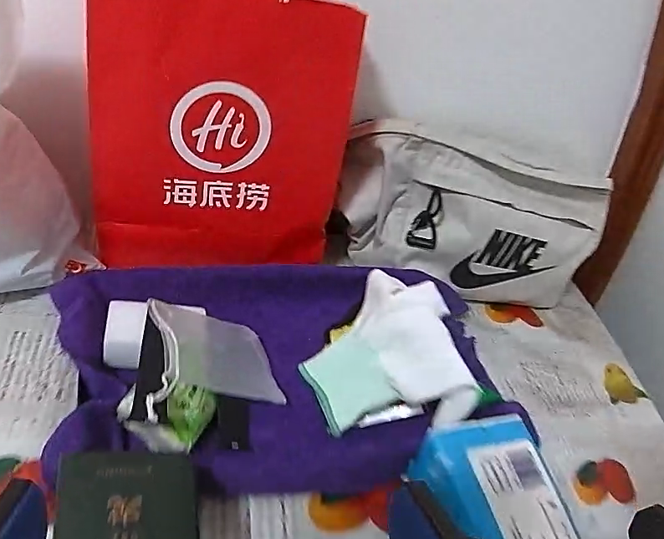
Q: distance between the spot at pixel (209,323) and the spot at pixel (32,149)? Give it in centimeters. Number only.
21.7
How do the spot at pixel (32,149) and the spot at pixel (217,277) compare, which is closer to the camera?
spot at pixel (32,149)
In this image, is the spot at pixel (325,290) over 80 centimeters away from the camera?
No.
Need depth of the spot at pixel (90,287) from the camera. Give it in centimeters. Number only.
39.9
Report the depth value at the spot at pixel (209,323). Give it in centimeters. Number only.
40.4
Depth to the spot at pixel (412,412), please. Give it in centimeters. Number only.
39.2
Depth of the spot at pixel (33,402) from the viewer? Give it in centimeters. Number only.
32.9
